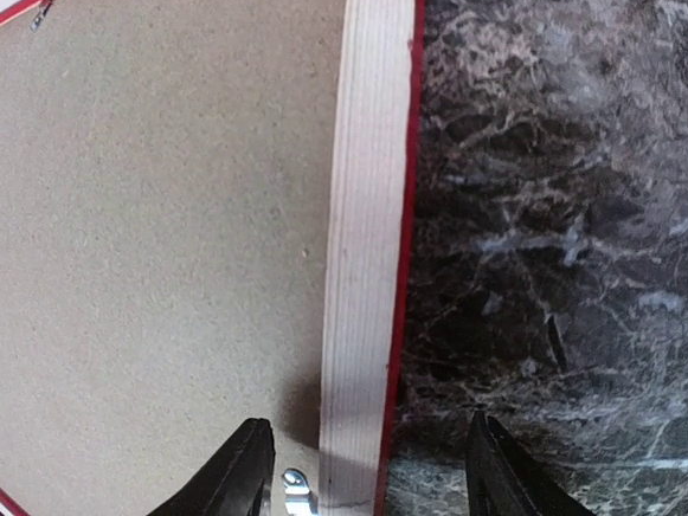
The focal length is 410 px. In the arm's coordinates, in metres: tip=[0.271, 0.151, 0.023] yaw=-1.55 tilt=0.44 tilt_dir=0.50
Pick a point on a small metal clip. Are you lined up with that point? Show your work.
Small metal clip: pixel (49, 0)
Where the gripper would land: (378, 417)
Offset right in the image ≈ -0.153 m
Offset up in the image ≈ 0.159 m
Image right, in the arm's axes = (cos(yaw), sin(yaw)) = (cos(-1.55), sin(-1.55)) = (0.021, -1.000)
Image up, in the arm's axes = (-sin(yaw), cos(yaw)) = (1.000, 0.021)
Move = offset right · image right + offset up · image up = -0.153 · (0.021, -1.000) + 0.159 · (1.000, 0.021) = (0.156, 0.156) m
Goal = tip + move = (0.271, 0.151) + (0.156, 0.156) = (0.427, 0.307) m
Distance to move = √(0.156² + 0.156²) = 0.221 m
Lined up (within 0.02 m)? 0.221 ≥ 0.02, so no
